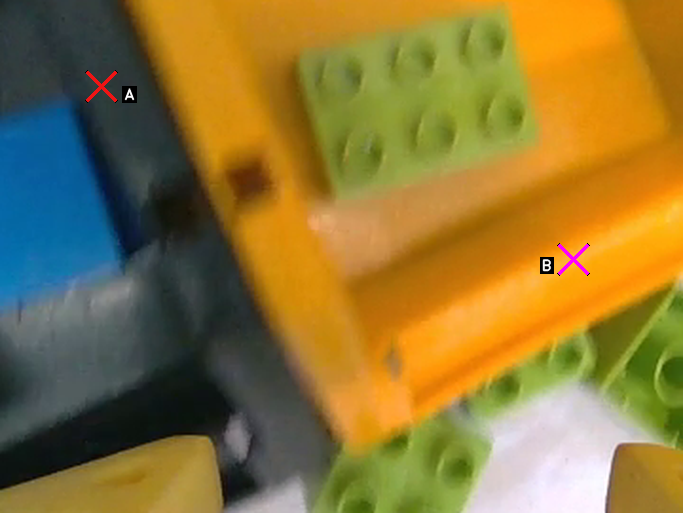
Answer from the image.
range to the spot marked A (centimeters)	9.3
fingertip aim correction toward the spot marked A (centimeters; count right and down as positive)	(-3.9, -4.5)
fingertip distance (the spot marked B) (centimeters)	6.4
